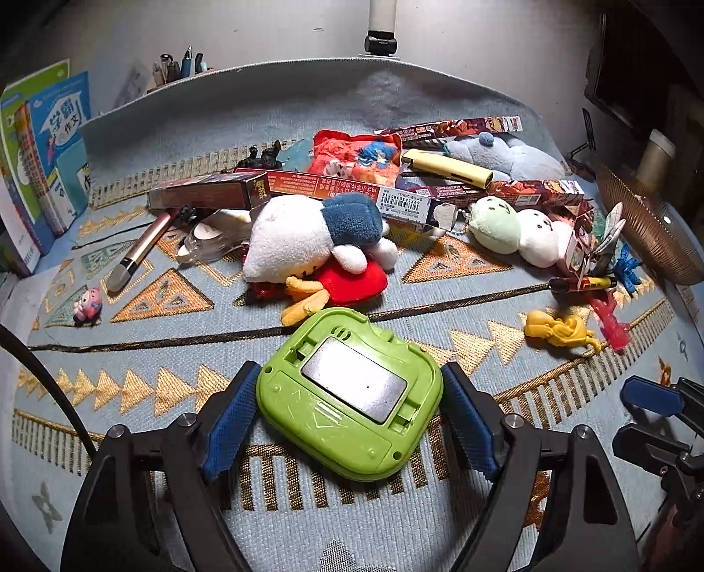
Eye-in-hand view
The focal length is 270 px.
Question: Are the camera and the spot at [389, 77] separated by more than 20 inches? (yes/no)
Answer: No.

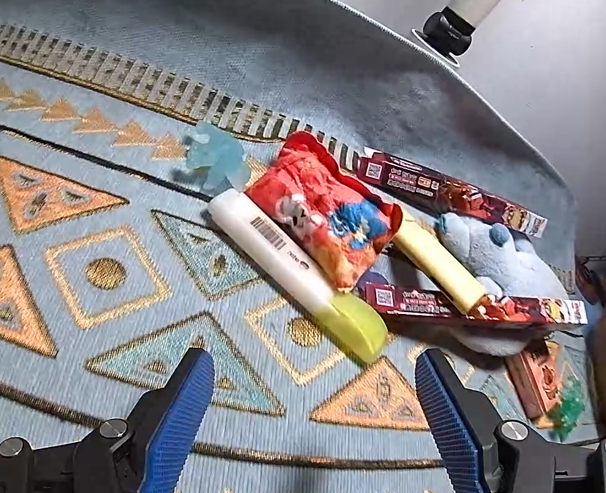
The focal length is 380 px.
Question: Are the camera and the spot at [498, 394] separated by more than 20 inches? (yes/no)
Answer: No.

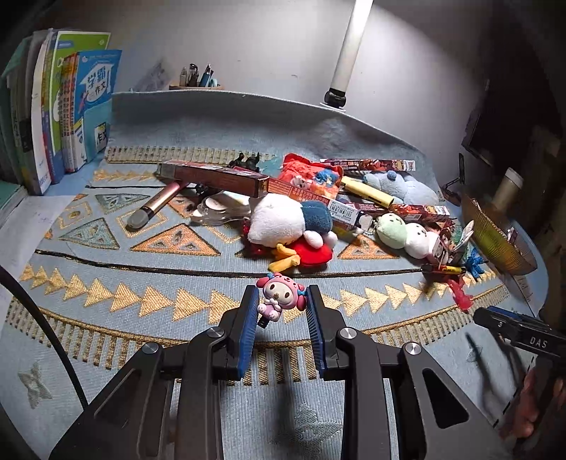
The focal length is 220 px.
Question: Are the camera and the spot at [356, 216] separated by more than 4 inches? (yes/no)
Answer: Yes.

